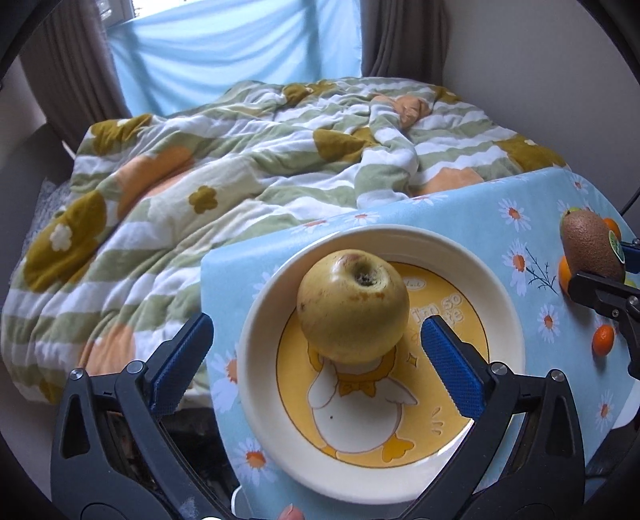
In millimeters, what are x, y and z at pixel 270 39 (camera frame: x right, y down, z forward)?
(-242, -1045, 910)

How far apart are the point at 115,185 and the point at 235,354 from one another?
0.59 meters

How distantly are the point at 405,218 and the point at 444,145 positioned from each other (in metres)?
0.56

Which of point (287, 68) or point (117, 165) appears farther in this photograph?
point (287, 68)

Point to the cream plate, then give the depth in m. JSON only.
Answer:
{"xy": [508, 320], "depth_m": 0.136}

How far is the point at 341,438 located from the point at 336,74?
1.52 meters

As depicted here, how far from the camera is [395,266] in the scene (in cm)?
19.6

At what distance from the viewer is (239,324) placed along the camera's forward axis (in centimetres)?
18.6

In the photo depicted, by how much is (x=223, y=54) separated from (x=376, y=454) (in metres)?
1.44

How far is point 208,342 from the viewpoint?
0.10m

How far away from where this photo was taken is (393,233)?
0.613ft

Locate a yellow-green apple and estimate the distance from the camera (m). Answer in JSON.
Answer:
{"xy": [354, 308], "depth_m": 0.121}

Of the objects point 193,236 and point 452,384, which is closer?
point 452,384

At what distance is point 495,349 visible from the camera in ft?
0.46

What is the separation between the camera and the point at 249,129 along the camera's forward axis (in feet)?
2.15

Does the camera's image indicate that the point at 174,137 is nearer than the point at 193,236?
No

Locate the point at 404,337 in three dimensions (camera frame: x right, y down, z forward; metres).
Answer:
(0.063, 0.067, 0.164)

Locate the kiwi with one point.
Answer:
(590,244)

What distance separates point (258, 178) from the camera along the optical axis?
21.33 inches

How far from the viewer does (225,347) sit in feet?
0.57
